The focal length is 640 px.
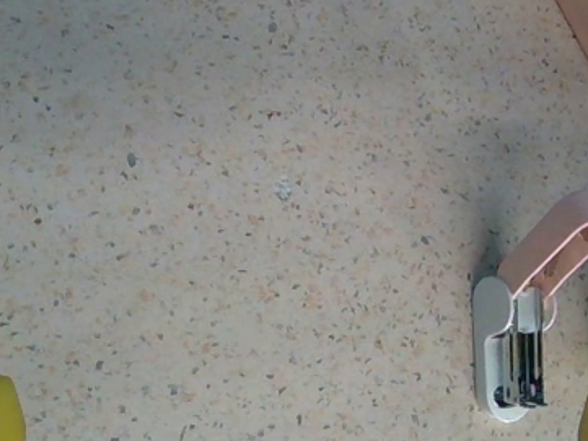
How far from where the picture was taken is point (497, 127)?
31.5 cm

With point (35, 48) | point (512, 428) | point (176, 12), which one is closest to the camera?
point (35, 48)

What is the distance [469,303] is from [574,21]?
0.16 m

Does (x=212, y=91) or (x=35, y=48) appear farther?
(x=212, y=91)

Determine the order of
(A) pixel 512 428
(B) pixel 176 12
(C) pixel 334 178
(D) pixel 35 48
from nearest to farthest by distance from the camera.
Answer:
1. (D) pixel 35 48
2. (B) pixel 176 12
3. (C) pixel 334 178
4. (A) pixel 512 428

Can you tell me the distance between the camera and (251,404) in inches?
10.11

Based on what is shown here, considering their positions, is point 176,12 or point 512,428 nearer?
point 176,12

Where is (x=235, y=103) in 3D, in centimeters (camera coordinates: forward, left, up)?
(26.3, 2.5, 4.9)

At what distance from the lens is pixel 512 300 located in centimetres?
27.8

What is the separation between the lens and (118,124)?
9.61 inches

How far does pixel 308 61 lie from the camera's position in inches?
10.93

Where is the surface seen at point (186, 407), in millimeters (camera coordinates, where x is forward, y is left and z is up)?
(247, 41, -71)

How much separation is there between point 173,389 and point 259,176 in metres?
0.09

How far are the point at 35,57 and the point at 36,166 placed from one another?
1.63 inches

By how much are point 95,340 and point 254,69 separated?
12.7cm

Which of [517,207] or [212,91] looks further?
[517,207]

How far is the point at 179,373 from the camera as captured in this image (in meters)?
0.25

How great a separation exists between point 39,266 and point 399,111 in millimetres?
169

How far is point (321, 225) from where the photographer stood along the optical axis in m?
0.27

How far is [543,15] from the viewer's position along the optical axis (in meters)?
0.33

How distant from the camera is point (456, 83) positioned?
30.8 centimetres

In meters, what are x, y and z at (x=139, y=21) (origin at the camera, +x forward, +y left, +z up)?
(0.250, 0.062, 0.080)

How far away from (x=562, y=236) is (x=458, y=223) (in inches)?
2.26
